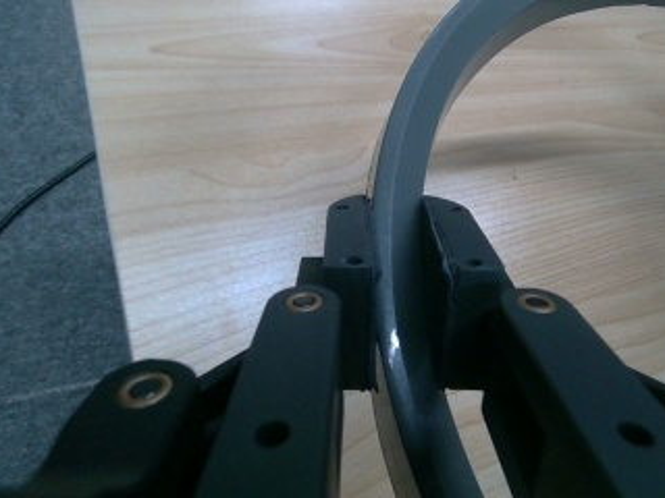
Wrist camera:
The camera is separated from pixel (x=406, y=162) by 9.8 cm.
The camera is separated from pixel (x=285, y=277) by 18.0 cm.
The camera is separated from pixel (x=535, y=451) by 6.5 cm.
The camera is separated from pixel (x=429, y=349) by 8.7 cm.
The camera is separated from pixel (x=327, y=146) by 20.4 cm.
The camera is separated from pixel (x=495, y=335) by 7.5 cm.
